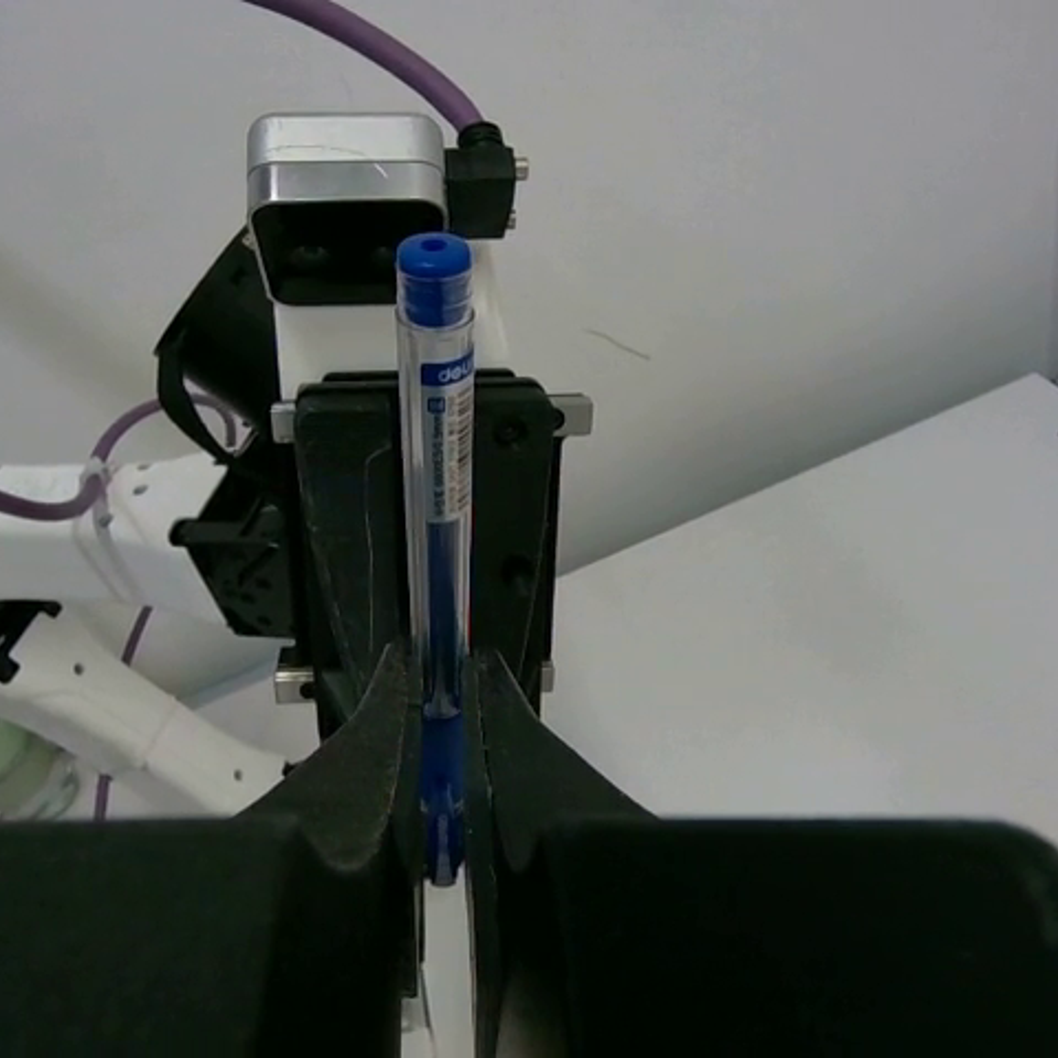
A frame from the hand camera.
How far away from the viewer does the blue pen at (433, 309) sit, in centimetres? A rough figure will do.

10 centimetres

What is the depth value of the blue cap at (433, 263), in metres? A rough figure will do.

0.09 metres

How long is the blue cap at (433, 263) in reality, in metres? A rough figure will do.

0.01 metres

